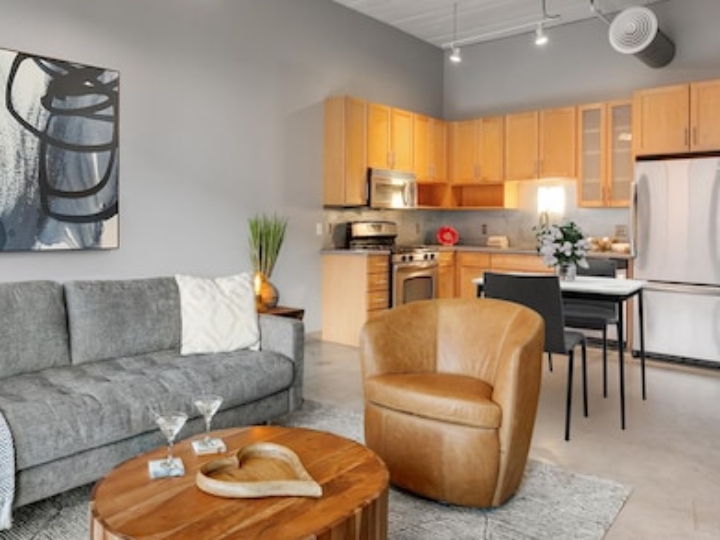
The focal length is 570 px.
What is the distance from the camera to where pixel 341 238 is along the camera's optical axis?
6.04m

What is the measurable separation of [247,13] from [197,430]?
3671 millimetres

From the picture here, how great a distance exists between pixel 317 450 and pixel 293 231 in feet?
12.0

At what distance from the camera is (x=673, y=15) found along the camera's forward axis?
5325mm

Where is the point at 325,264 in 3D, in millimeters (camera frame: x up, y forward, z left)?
(67, 5802, 339)

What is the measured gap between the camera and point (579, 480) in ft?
8.76

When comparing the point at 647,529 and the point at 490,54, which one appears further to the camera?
the point at 490,54

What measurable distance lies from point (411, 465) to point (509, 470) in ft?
1.35

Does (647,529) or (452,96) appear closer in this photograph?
(647,529)

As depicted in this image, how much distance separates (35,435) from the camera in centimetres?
231

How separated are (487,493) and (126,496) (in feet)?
4.50

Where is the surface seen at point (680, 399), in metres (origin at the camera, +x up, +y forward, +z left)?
(-0.88, 3.89, -2.20)

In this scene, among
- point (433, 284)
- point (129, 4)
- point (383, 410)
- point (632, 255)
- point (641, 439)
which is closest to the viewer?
point (383, 410)

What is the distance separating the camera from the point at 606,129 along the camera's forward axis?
5551 millimetres

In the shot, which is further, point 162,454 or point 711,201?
point 711,201

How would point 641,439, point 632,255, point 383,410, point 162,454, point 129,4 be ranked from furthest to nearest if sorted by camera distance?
point 632,255 → point 129,4 → point 641,439 → point 383,410 → point 162,454

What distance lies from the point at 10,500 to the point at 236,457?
37.5 inches

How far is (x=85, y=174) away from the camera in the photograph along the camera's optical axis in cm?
404

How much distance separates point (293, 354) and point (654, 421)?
221 centimetres

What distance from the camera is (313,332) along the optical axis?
5839 millimetres

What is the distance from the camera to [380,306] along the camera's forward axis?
5557 mm

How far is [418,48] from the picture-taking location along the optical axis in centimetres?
688

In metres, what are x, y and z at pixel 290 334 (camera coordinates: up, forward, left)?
(-0.36, 3.37, 0.40)
